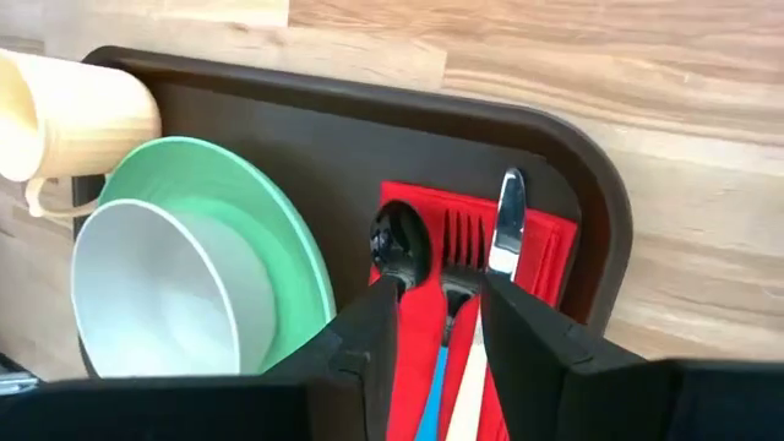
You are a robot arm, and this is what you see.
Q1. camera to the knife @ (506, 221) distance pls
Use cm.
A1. 22.1

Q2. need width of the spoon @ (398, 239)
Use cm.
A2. 3.6

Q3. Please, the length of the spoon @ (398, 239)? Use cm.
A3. 5.5

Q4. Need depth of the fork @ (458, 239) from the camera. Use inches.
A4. 9.3

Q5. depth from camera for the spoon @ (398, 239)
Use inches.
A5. 9.2

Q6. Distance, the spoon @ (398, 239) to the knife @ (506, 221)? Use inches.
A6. 2.5

